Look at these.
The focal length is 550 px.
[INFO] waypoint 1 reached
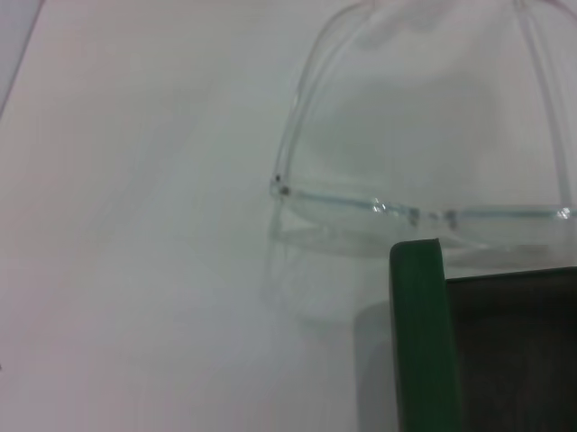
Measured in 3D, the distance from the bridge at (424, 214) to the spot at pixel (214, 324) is 12 centimetres.
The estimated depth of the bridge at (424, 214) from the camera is 28 centimetres.
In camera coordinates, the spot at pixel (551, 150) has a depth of 27 centimetres.
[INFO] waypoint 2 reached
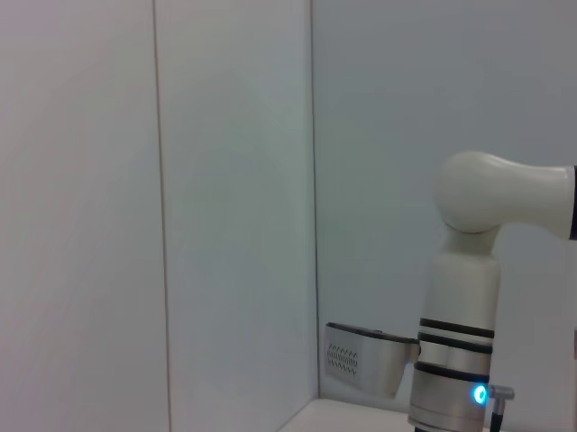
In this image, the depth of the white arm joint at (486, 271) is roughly 48 centimetres.
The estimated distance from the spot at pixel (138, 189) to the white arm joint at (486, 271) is 34 centimetres.
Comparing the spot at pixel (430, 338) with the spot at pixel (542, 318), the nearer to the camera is the spot at pixel (430, 338).
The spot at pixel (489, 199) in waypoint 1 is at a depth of 27 centimetres.
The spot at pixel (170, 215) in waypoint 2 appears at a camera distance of 59 centimetres.
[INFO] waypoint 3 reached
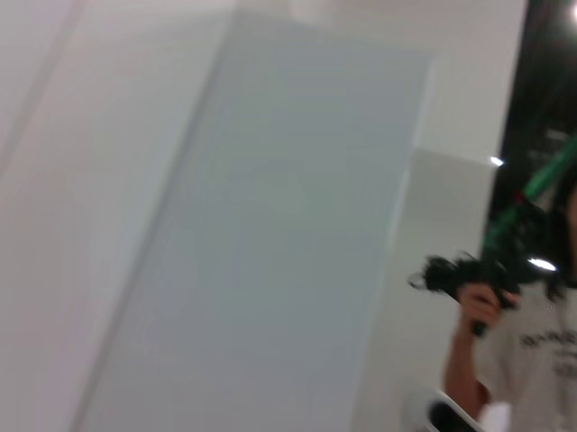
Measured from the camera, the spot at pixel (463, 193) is 204 centimetres away.
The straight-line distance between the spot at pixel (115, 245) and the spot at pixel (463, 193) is 153 centimetres.
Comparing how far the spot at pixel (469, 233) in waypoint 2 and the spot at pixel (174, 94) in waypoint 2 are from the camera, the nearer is the spot at pixel (469, 233) in waypoint 2.
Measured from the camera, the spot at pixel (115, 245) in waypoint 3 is 81 centimetres away.
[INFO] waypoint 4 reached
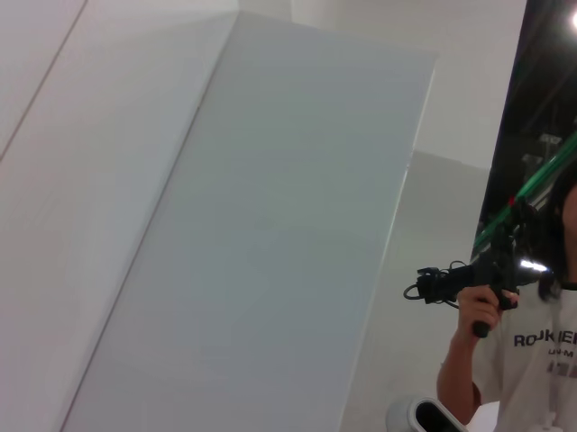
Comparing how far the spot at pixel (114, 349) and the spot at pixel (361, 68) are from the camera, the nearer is the spot at pixel (114, 349).
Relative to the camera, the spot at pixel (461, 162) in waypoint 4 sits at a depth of 208 centimetres.
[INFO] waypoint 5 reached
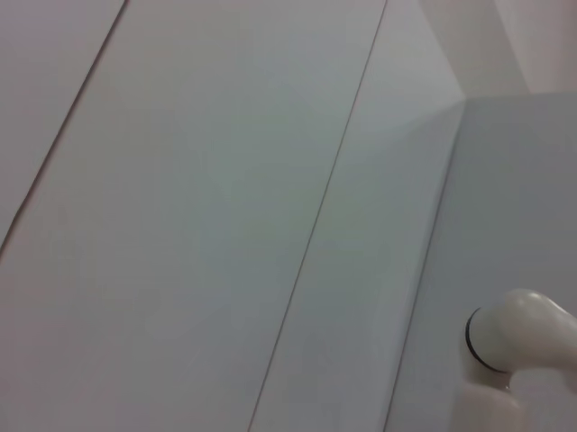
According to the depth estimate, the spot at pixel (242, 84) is 66 centimetres from the camera.
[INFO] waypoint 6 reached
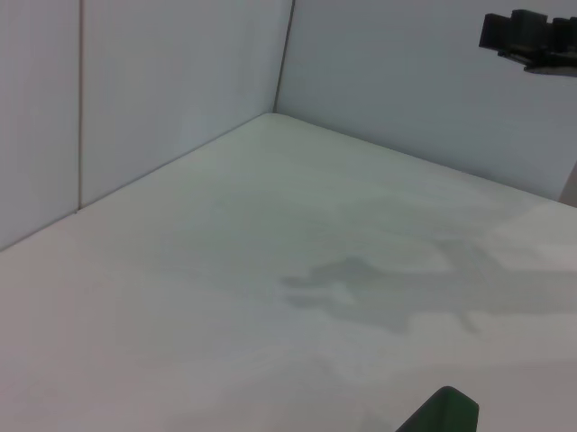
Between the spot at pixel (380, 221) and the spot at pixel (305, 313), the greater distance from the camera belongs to the spot at pixel (380, 221).
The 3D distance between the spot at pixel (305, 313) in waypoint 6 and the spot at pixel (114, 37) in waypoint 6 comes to 26 centimetres.
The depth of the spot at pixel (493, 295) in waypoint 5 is 99 centimetres.
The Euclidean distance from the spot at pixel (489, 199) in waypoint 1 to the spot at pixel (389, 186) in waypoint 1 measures 5 centimetres.
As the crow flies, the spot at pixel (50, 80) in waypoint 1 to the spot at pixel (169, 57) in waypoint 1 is 10 centimetres.
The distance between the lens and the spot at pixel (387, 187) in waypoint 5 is 95 centimetres.
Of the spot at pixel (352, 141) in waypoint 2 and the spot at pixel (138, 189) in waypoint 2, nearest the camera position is the spot at pixel (138, 189) in waypoint 2.
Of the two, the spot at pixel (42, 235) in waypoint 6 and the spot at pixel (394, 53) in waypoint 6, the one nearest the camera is the spot at pixel (42, 235) in waypoint 6.
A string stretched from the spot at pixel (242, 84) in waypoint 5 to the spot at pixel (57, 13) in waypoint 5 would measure 23 centimetres.
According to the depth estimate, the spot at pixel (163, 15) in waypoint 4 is 77 centimetres from the camera.
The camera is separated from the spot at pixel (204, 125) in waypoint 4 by 96 centimetres.
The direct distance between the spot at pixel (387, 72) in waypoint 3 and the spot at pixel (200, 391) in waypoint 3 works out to 63 centimetres.
